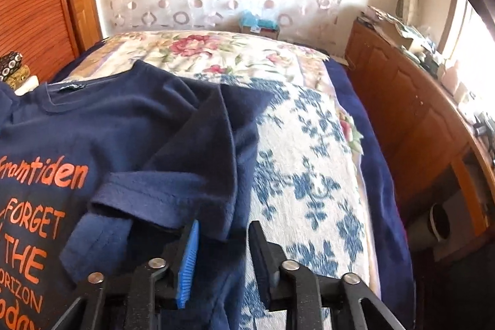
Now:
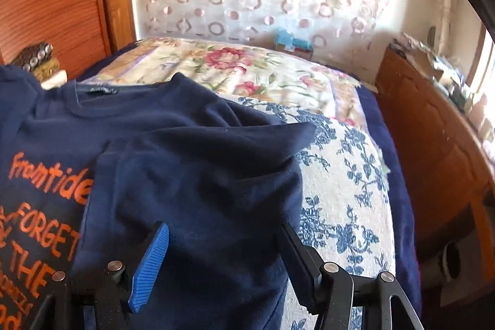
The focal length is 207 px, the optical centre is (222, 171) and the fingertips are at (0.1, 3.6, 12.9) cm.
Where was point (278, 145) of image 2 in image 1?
[230, 109]
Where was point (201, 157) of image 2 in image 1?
[164, 130]
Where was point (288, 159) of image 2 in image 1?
[241, 121]
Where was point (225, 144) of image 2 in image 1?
[183, 116]
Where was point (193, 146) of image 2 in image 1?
[156, 122]
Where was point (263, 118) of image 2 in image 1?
[215, 88]
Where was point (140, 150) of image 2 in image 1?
[110, 132]
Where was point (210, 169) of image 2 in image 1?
[173, 139]
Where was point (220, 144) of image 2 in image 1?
[179, 116]
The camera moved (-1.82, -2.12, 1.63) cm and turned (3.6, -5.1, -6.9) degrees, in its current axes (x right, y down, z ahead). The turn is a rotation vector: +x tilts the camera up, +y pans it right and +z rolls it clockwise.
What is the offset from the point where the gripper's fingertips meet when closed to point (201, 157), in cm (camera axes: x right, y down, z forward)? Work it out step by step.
Match in image 1: (164, 130)
Lens distortion: too large to triangulate
Depth by eye ≈ 15.3 cm
Right of the camera = (x - centre x) · depth / focal length = (201 - 222) · 15.3 / 207 = -1.6 cm
Down from the camera = (y - centre y) · depth / focal length = (157 - 171) · 15.3 / 207 = -1.0 cm
Offset = (right, down, depth) - fingertips = (-1.6, -1.0, 15.3) - (0.1, 3.6, 12.9) = (-1.7, -4.6, 2.4) cm
Between the fingers? no
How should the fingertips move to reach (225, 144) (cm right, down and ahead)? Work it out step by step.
Match in image 1: (183, 116)
Lens distortion: too large to triangulate
Depth by eye ≈ 14.9 cm
Right of the camera = (x - centre x) · depth / focal length = (225 - 222) · 14.9 / 207 = 0.2 cm
Down from the camera = (y - centre y) · depth / focal length = (144 - 171) · 14.9 / 207 = -1.9 cm
Offset = (right, down, depth) - fingertips = (0.2, -1.9, 14.9) - (0.1, 3.6, 12.9) = (0.1, -5.5, 2.0) cm
Between the fingers? no
